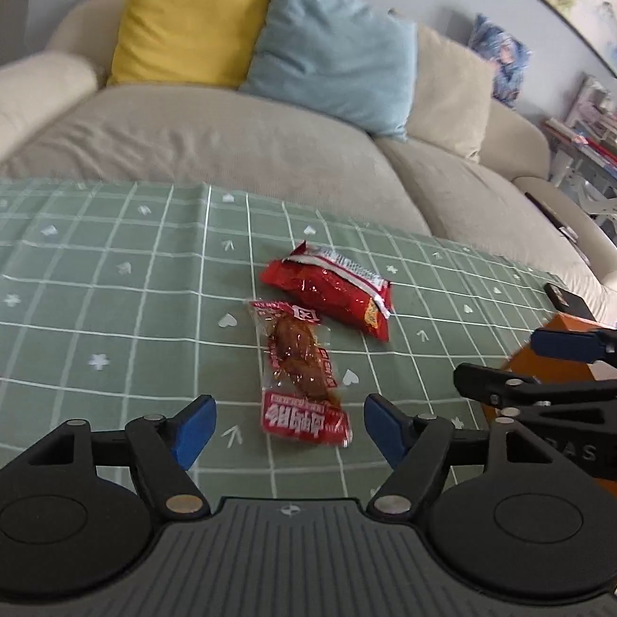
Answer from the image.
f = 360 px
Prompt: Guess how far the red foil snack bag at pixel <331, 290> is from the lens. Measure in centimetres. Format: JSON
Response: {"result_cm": 30.4}

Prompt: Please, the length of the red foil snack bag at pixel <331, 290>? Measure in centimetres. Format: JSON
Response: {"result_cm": 12.3}

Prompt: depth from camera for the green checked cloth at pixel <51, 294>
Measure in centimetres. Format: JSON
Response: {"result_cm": 24.4}

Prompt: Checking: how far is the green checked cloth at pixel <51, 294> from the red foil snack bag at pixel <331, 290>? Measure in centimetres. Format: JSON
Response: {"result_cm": 24.1}

